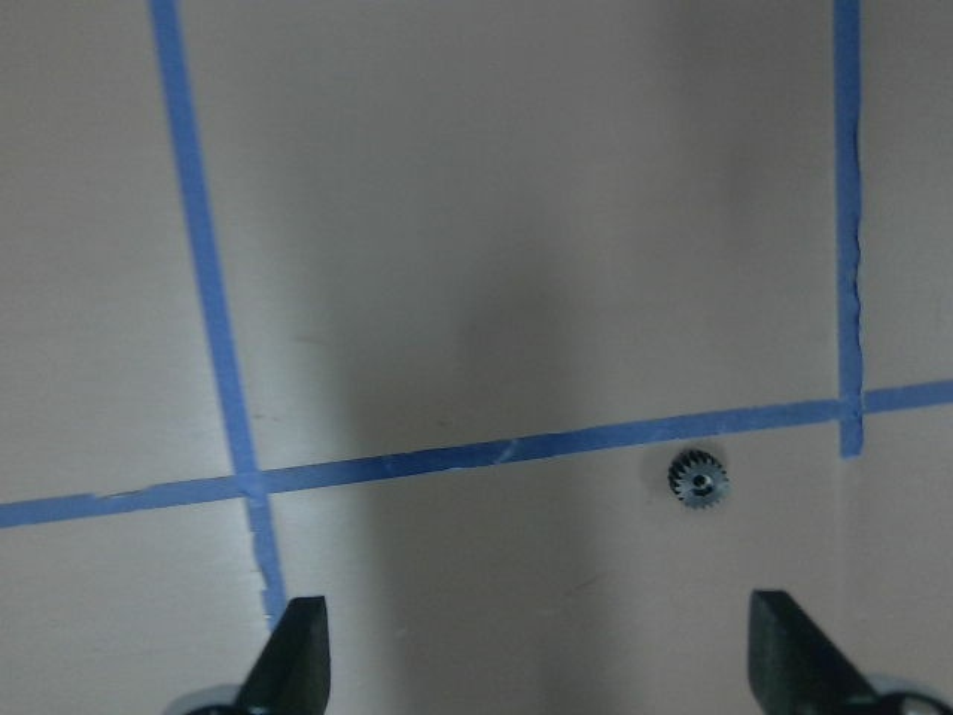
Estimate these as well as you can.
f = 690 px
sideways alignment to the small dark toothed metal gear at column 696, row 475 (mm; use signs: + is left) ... -74
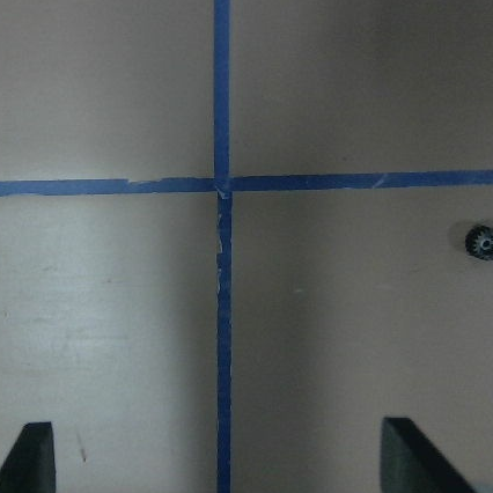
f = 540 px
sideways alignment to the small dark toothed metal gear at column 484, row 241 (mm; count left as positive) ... -194
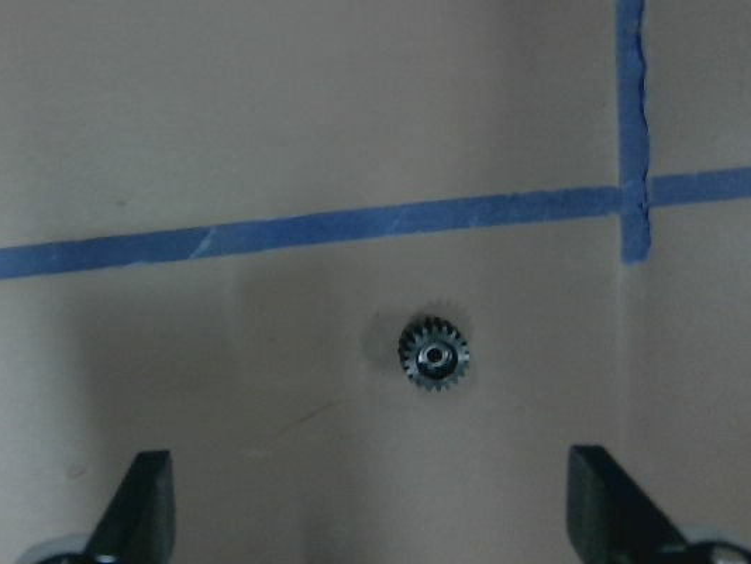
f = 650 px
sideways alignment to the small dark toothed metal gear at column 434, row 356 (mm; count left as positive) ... -26
